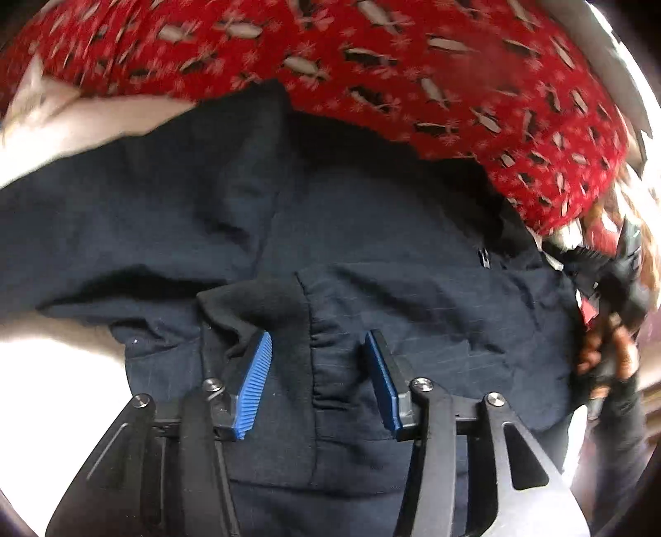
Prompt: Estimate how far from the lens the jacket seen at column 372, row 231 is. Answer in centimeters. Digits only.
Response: 16.2

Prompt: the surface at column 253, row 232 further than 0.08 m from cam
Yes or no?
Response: yes

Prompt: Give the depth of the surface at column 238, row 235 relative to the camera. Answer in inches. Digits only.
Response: 5.1

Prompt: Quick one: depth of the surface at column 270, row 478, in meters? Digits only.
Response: 0.085

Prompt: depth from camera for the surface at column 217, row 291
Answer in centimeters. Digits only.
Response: 11.3

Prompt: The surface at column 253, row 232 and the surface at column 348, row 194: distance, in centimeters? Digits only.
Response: 7.3

